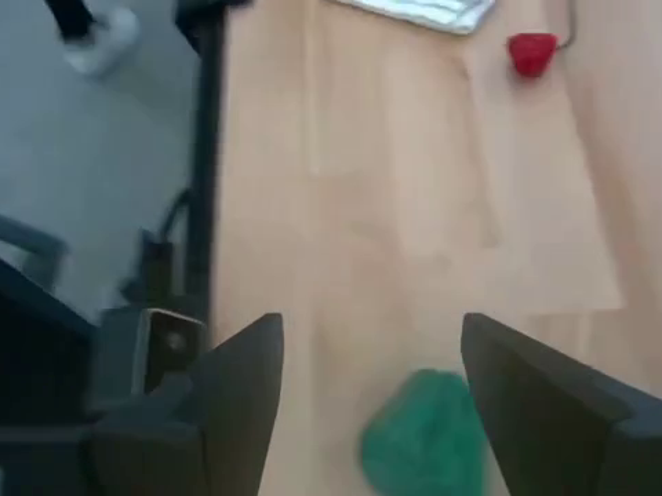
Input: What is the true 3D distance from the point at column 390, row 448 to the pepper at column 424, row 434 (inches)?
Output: 0.5 in
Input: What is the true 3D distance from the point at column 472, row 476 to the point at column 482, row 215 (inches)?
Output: 4.6 in
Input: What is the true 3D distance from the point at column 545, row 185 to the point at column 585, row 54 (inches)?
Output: 3.1 in
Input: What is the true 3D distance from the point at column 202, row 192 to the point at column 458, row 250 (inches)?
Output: 6.1 in
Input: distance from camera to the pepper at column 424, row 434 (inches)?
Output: 6.0 in
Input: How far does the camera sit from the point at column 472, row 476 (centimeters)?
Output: 15.5 cm
